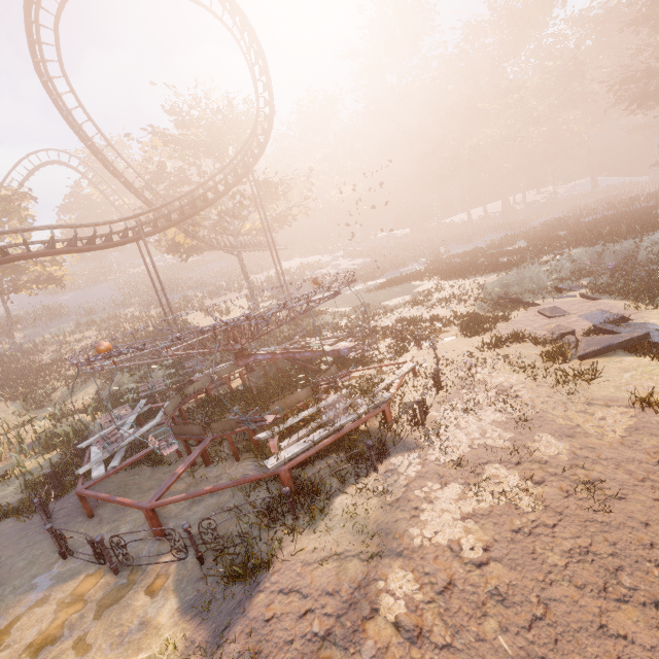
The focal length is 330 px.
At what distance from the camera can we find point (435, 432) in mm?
7863

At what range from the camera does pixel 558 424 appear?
731 centimetres

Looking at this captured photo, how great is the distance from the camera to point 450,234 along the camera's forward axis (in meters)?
58.9

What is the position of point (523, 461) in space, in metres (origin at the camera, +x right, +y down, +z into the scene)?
(3.83, 2.61, 6.50)

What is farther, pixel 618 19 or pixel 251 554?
pixel 618 19

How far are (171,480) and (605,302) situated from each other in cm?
1787

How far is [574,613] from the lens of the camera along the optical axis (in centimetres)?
409

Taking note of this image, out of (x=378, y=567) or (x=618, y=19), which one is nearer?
(x=378, y=567)

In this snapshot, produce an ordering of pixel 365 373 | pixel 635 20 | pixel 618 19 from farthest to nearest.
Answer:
pixel 618 19 → pixel 635 20 → pixel 365 373

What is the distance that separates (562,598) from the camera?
4227mm

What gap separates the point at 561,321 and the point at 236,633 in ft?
48.8

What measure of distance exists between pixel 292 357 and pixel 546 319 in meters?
11.1

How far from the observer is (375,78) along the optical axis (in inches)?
2336

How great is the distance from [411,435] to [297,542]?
12.0ft

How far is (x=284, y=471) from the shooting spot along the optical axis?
7305 millimetres

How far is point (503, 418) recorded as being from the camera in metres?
7.95

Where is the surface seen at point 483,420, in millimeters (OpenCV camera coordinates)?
(3767, 2230, 8062)

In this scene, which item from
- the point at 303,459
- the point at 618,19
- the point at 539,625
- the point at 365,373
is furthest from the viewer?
the point at 618,19

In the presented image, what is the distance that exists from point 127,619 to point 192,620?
1.45m

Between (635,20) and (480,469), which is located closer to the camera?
(480,469)

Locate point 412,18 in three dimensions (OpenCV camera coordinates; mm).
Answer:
(13899, -52229, 55250)

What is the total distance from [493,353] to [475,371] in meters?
1.56

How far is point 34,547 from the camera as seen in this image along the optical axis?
8461 millimetres
